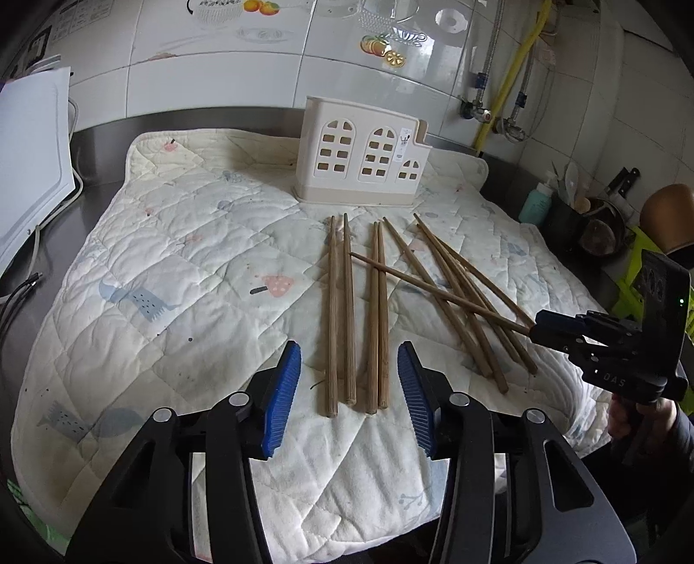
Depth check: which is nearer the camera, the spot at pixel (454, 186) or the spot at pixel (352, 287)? the spot at pixel (352, 287)
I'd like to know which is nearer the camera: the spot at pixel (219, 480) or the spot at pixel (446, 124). the spot at pixel (219, 480)
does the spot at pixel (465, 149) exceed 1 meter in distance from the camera no
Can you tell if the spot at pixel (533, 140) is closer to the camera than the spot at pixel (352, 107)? no
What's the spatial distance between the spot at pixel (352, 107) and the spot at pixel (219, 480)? 0.349 meters
